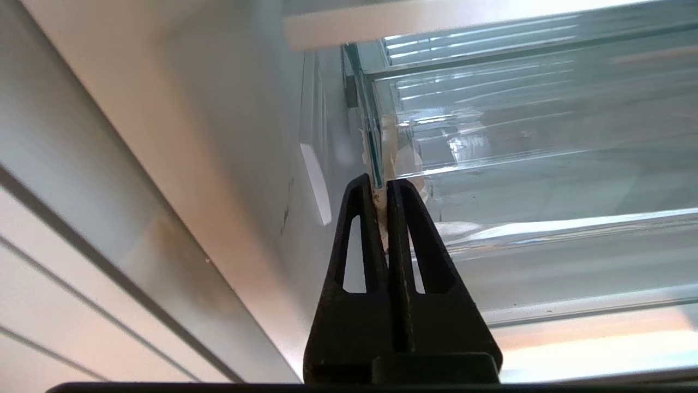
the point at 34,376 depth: 20.6cm
